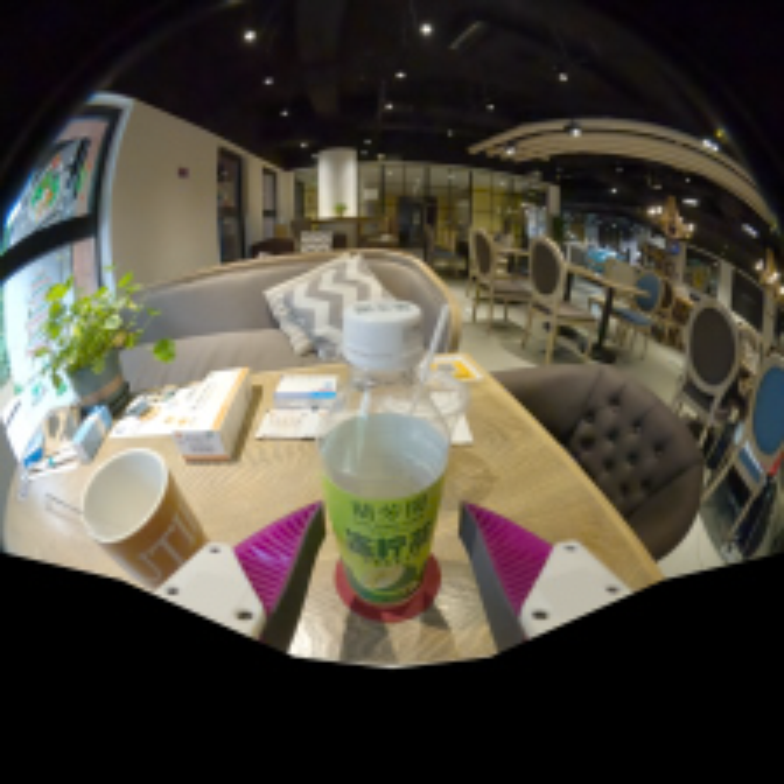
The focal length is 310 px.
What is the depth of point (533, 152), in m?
3.680
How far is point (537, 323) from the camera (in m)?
3.295
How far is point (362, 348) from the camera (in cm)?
10.3
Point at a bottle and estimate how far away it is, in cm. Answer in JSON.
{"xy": [383, 446], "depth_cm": 11.5}
